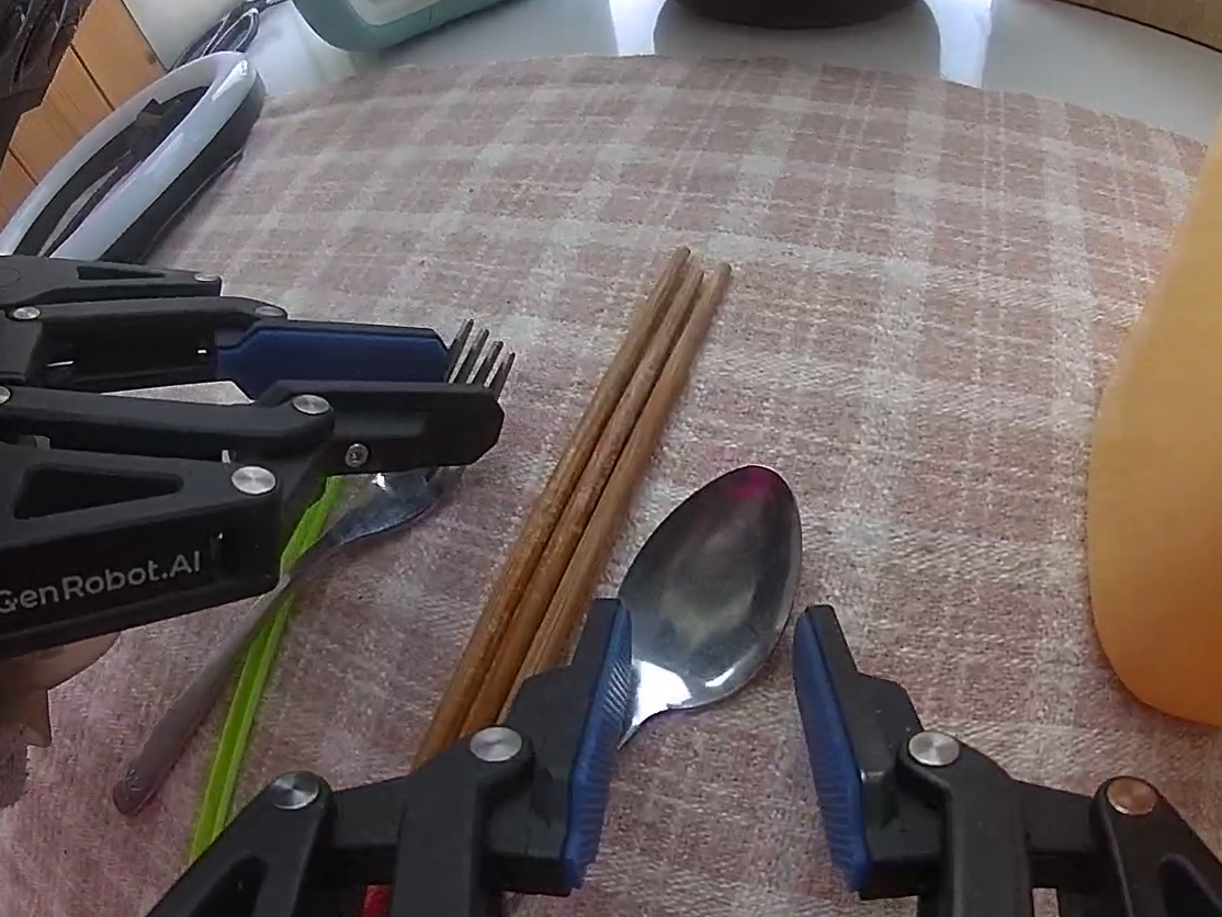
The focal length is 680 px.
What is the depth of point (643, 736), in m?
0.12
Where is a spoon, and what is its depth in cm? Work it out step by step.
Location: (711, 581)
Endpoints: (709, 482), (712, 703)
Span in pixels = sqrt((712 - 709)^2 + (703 - 482)^2) = 221 px
Actual span: about 4.4 cm
Distance = focal length * actual span / span in pixels = 680 * 4.4 / 221 = 13.5 cm
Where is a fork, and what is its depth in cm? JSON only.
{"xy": [395, 502], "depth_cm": 15.6}
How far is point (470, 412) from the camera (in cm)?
14.1
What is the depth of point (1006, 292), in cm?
16.8
